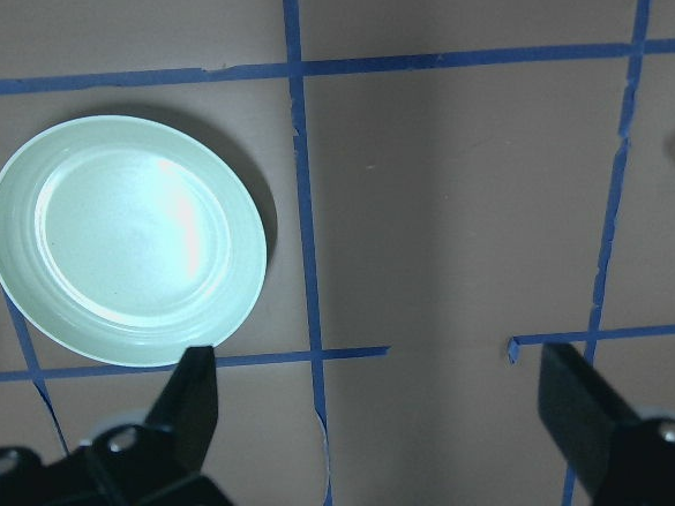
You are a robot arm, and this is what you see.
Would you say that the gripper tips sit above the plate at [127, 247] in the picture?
no

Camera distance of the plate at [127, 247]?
about 40.7 cm

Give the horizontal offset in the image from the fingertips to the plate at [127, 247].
left by 17.5 cm

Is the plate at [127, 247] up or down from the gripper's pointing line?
down

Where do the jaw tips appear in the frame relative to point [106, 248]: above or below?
below

